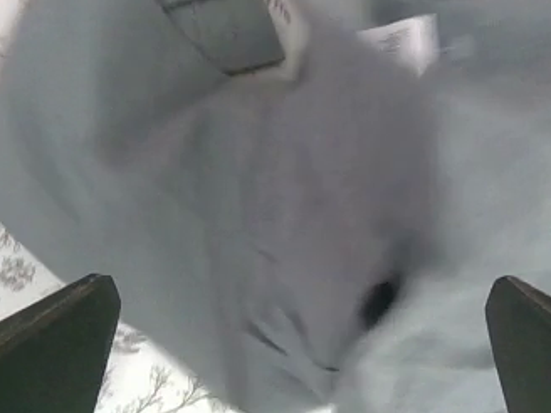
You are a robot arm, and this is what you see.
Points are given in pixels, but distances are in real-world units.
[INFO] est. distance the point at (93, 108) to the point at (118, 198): 5.4 centimeters
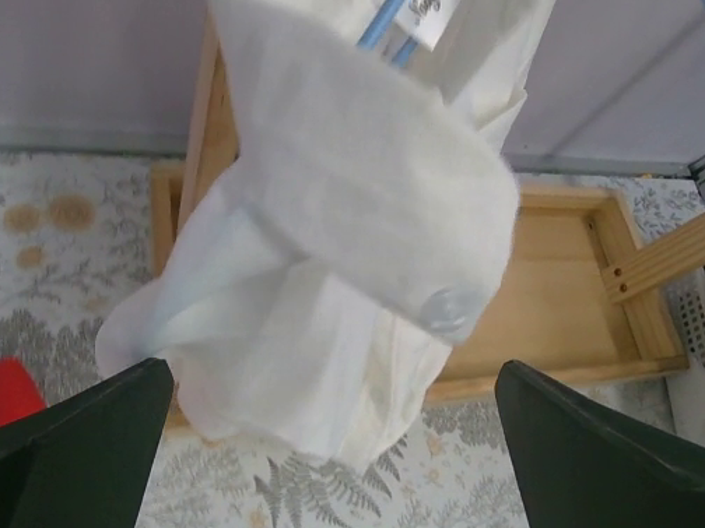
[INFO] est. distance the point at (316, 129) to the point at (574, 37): 53.2 centimeters
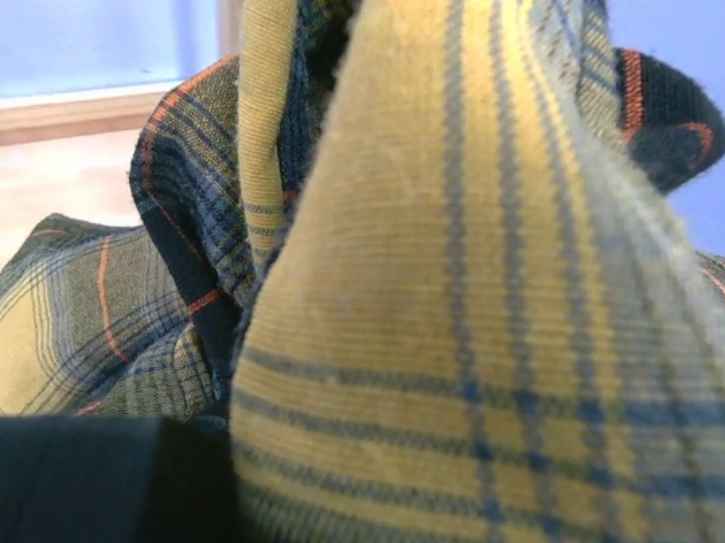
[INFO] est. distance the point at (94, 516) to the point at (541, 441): 2.8 centimeters
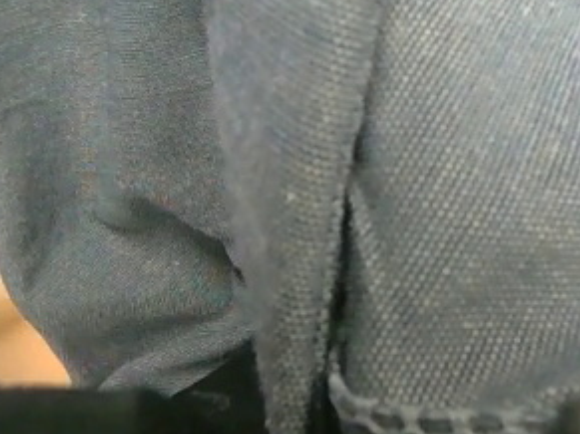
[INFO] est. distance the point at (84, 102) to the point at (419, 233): 5.7 centimeters
